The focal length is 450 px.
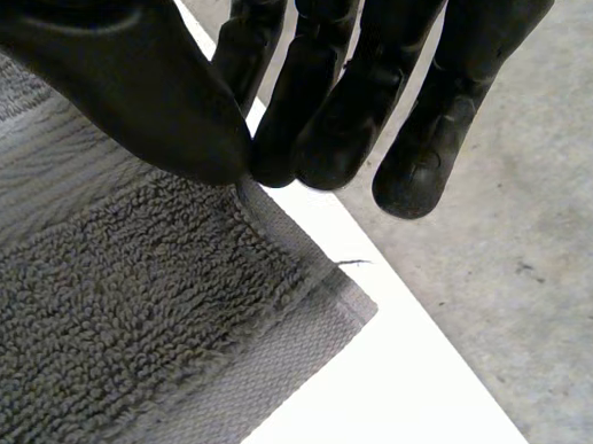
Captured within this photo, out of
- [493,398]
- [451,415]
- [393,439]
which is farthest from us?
[493,398]

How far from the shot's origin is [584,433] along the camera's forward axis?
45.7 cm

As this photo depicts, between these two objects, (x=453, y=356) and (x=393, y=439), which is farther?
(x=453, y=356)

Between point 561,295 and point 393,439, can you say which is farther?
point 561,295

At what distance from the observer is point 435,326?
495 mm

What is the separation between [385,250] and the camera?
510 mm

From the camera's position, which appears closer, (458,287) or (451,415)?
(451,415)

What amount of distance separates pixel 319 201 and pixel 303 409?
0.239m

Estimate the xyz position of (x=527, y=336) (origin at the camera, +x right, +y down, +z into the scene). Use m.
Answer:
(0.230, 0.115, 0.466)

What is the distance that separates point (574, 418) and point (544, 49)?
35.6cm

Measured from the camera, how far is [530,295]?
461 mm

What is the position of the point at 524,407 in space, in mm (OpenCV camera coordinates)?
(233, 190, 475)

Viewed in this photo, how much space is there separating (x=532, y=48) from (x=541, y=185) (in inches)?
5.06

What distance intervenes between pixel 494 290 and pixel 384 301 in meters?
0.118

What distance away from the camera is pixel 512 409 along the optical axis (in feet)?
1.572

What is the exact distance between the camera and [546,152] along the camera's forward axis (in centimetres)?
44.1

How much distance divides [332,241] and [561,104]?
24.7 cm

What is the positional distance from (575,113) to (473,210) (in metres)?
0.124

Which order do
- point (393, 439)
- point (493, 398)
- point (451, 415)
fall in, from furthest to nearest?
point (493, 398)
point (451, 415)
point (393, 439)

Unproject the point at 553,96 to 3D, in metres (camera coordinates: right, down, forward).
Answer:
(0.238, -0.117, 0.434)

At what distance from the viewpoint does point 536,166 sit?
446 mm

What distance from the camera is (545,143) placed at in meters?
0.440

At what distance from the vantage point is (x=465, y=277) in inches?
18.99
